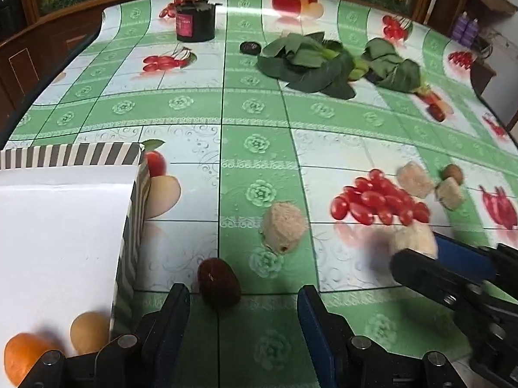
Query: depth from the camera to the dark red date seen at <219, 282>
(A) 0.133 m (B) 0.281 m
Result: (A) 0.133 m
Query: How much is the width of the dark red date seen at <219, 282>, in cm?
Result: 2.1 cm
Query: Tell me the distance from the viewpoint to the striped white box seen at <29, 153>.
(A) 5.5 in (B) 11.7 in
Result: (A) 5.5 in
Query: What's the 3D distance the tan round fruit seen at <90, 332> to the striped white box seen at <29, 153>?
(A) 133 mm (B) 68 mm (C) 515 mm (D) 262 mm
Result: (A) 133 mm
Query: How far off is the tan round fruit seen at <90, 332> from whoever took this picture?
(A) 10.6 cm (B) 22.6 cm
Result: (A) 10.6 cm
